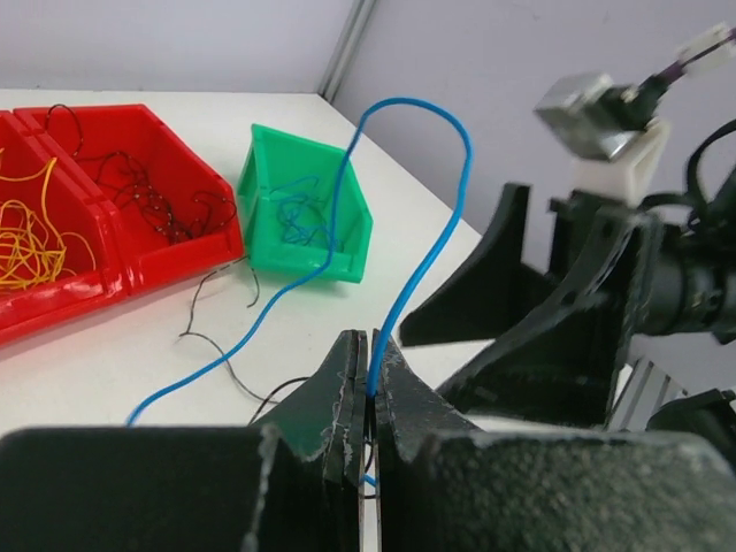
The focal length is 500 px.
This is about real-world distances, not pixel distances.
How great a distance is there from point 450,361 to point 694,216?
1.004 ft

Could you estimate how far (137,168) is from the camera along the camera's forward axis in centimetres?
51.1

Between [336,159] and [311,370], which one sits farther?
[336,159]

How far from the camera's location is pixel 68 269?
1.268ft

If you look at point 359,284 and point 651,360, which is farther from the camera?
point 651,360

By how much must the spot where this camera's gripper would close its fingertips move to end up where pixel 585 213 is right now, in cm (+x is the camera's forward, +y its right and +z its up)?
(10.6, 11.2, 5.2)

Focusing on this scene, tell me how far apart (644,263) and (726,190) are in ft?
0.304

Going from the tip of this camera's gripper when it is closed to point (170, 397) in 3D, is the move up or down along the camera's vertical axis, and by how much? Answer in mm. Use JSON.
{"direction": "down", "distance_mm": 71}

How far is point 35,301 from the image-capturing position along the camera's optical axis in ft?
1.101

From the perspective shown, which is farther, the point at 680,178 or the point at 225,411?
the point at 680,178

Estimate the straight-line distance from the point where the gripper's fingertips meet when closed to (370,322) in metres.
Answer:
0.380

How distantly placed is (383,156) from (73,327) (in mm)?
581

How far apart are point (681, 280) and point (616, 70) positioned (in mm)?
526

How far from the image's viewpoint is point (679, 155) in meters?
0.650

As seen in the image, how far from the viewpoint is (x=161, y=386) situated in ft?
1.235

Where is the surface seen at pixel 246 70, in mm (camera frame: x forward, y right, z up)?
(783, -190, 320)

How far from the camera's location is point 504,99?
76.4 centimetres

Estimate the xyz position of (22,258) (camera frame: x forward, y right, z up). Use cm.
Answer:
(36.7, -25.4, 1.3)

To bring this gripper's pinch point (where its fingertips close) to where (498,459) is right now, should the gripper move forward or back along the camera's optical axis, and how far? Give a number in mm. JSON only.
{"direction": "back", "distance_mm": 117}

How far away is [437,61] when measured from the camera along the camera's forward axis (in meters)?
0.810

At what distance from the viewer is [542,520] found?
2.9cm

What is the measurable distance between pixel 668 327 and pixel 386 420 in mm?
241

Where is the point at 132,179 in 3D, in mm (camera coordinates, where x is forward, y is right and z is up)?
(507, -238, 97)

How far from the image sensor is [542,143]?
0.749m

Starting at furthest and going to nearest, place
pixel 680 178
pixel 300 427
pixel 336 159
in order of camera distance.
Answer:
pixel 680 178, pixel 336 159, pixel 300 427

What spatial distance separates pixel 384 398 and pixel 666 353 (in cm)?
78.1

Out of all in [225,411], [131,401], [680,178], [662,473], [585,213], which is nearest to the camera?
[662,473]
